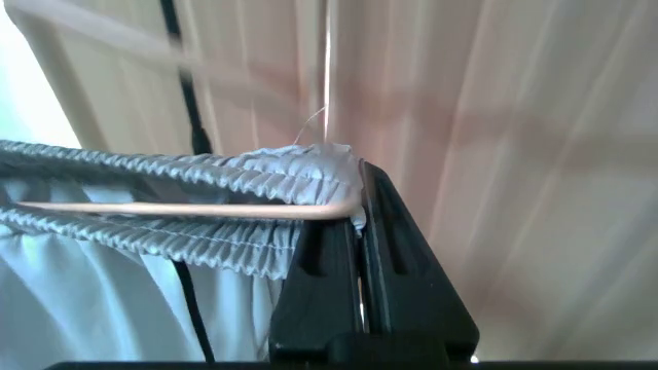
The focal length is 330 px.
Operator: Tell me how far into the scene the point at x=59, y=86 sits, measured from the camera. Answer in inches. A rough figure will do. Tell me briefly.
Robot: The point at x=59, y=86 is at a depth of 41 inches.
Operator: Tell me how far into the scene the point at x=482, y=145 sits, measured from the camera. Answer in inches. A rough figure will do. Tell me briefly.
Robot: The point at x=482, y=145 is at a depth of 26 inches.
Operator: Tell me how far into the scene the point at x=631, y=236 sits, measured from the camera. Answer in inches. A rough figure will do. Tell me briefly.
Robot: The point at x=631, y=236 is at a depth of 26 inches.
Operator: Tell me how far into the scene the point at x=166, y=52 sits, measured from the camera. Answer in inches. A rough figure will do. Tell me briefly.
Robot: The point at x=166, y=52 is at a depth of 32 inches.
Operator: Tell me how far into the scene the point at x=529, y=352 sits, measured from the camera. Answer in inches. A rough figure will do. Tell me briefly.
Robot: The point at x=529, y=352 is at a depth of 39 inches.
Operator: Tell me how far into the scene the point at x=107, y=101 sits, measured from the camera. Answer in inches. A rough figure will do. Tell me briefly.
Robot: The point at x=107, y=101 is at a depth of 40 inches.
